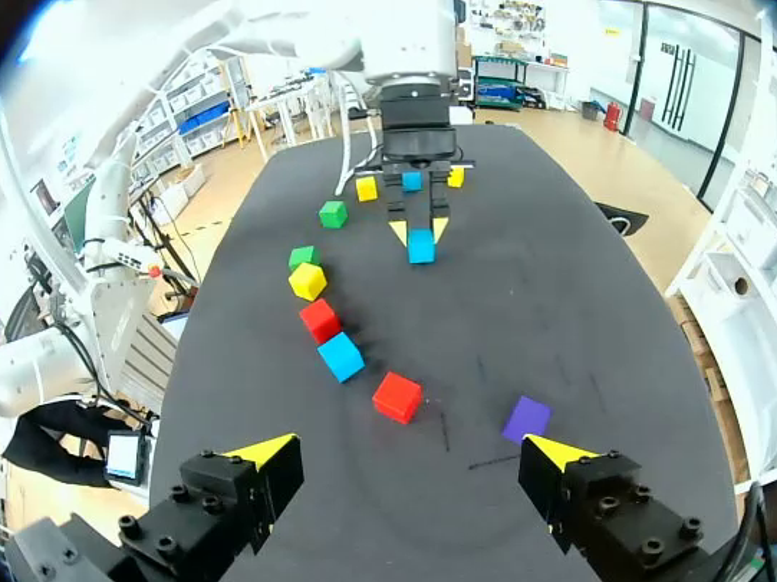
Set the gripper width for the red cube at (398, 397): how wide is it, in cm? 3.5 cm
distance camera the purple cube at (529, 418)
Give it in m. 0.229 m
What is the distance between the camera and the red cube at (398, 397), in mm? 246 mm
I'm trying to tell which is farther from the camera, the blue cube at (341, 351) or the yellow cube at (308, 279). the yellow cube
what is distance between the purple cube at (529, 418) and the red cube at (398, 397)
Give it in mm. 109 mm
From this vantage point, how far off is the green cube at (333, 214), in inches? 16.0 in
